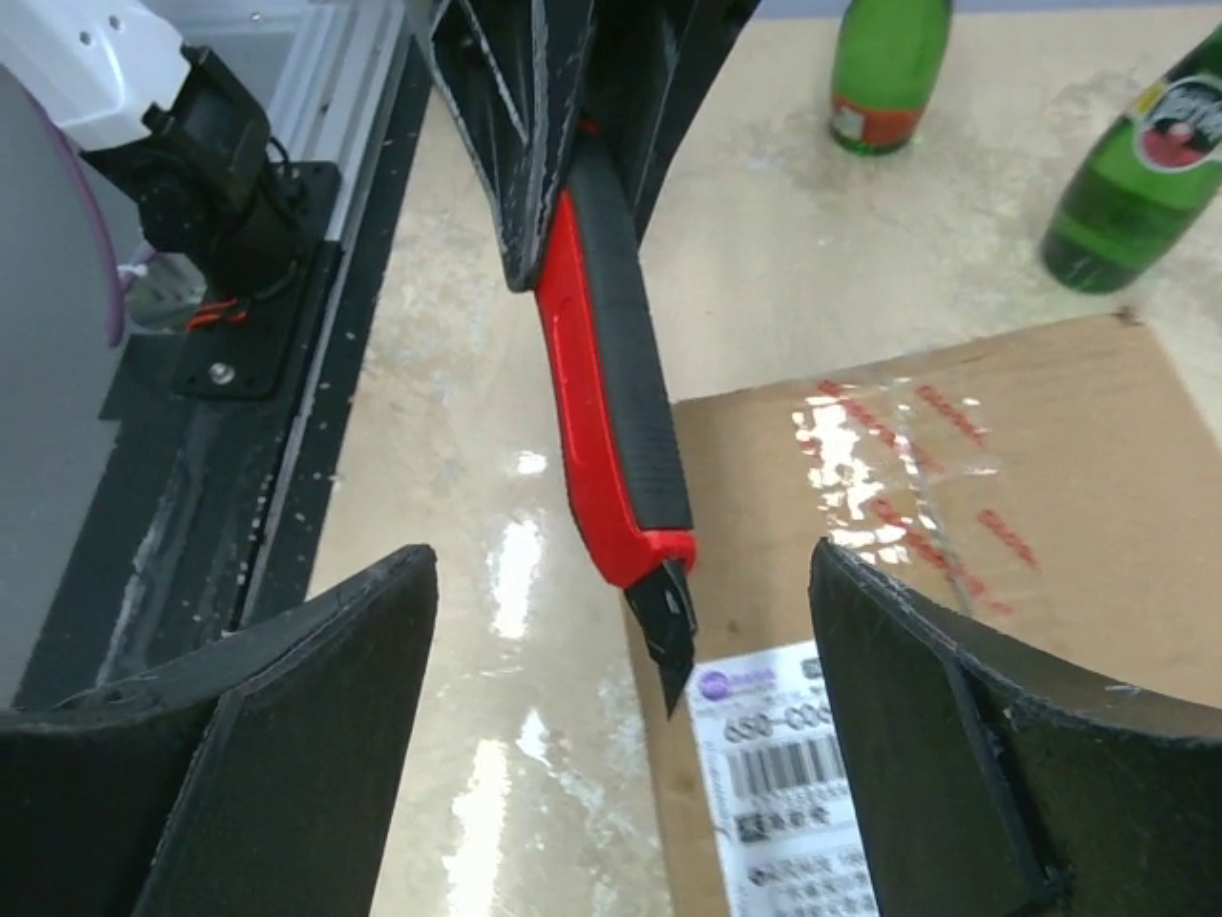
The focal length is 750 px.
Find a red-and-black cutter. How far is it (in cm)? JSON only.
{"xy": [617, 428], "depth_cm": 16.0}
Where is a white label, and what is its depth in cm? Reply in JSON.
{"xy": [791, 854], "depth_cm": 18.5}
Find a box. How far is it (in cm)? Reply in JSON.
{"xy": [1028, 476], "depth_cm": 21.7}
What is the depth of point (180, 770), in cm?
6.3
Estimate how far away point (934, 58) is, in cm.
46.5
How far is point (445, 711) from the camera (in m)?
0.40
